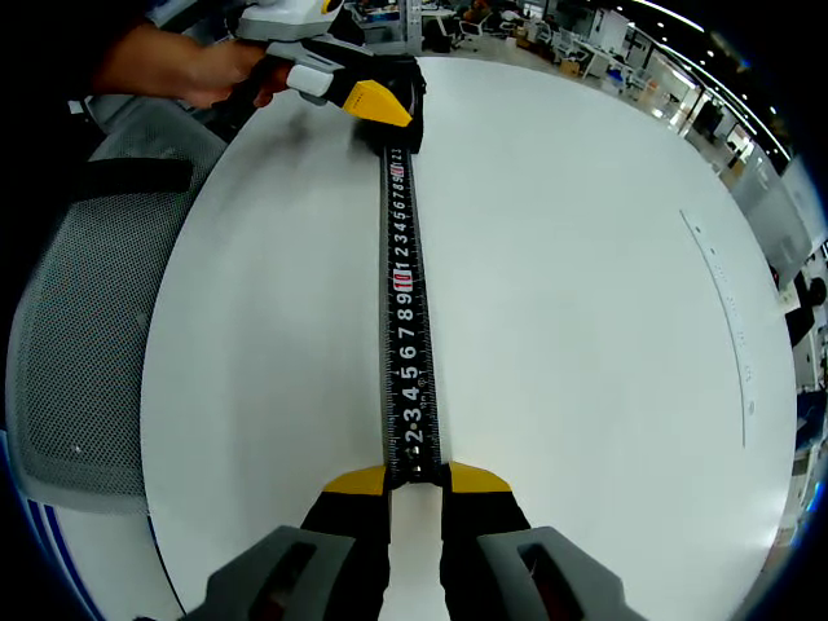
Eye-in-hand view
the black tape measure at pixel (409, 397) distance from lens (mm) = 117
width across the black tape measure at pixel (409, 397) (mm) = 22
